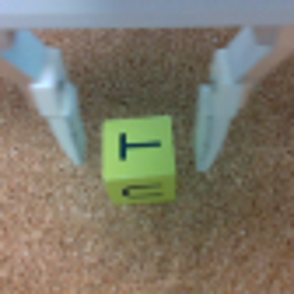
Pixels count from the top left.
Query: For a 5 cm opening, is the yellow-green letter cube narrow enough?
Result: Yes
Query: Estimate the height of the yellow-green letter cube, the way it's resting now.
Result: I'd say 3.5 cm.
